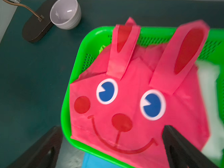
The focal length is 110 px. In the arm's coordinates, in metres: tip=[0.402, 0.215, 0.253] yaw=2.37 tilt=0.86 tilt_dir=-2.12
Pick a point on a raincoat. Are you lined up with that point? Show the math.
Raincoat: at (136, 101)
Spot straight below the gripper: (129, 124)
Offset right in the image ≈ 0.019 m
Offset up in the image ≈ 0.045 m
Image right, in the arm's axes = (cos(yaw), sin(yaw)) = (cos(2.37), sin(2.37)) = (-0.717, 0.697)
Image up, in the arm's axes = (-sin(yaw), cos(yaw)) = (-0.697, -0.717)
Move = offset right × image right + offset up × image up = 0.019 × (-0.717, 0.697) + 0.045 × (-0.697, -0.717) = (-0.045, -0.019) m
Goal = tip + move = (0.402, 0.215) + (-0.045, -0.019) = (0.357, 0.196) m
Length of the move = √((-0.045)² + (-0.019)²) = 0.049 m
Lined up (within 0.02 m)? 0.049 ≥ 0.02, so no
